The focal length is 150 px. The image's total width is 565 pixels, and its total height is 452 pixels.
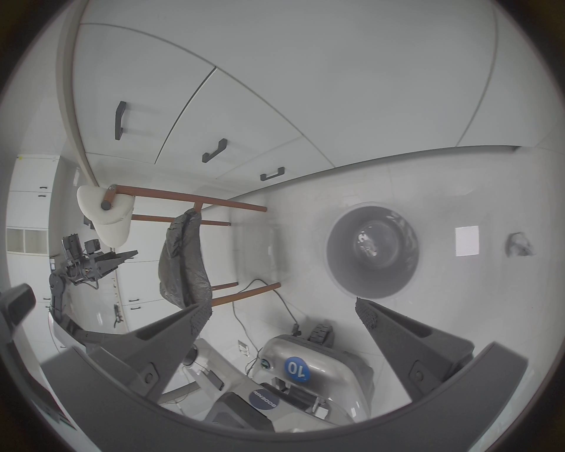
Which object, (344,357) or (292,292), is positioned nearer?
(344,357)

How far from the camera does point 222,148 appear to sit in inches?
12.22

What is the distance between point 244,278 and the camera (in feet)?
3.04

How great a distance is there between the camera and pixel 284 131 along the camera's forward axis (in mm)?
299

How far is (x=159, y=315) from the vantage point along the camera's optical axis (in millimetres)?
1110

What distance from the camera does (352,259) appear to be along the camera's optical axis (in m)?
0.49

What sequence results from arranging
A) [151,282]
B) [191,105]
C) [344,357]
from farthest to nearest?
[151,282] > [344,357] > [191,105]

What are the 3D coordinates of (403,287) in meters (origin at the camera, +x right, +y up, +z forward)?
(0.255, -0.128, 0.257)

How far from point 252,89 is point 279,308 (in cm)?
86.0

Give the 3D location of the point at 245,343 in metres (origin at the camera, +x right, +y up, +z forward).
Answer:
(-0.268, -0.845, 0.917)

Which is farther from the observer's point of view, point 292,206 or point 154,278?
point 154,278

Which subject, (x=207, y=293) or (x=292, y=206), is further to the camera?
(x=292, y=206)

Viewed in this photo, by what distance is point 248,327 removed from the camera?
0.91 metres

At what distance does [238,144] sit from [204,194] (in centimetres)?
48.7

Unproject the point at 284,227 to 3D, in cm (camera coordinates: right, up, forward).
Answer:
(0.7, -0.5, 75.5)

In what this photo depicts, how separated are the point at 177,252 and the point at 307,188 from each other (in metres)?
0.59

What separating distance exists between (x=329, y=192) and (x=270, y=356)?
69.4 centimetres

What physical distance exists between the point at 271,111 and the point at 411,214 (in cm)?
52.8

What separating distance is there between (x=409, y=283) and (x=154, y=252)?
1.72 metres

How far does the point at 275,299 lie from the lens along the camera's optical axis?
76.7cm

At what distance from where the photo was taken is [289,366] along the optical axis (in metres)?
0.41

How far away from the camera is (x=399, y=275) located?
0.32 m

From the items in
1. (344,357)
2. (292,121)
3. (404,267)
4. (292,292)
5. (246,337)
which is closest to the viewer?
(292,121)
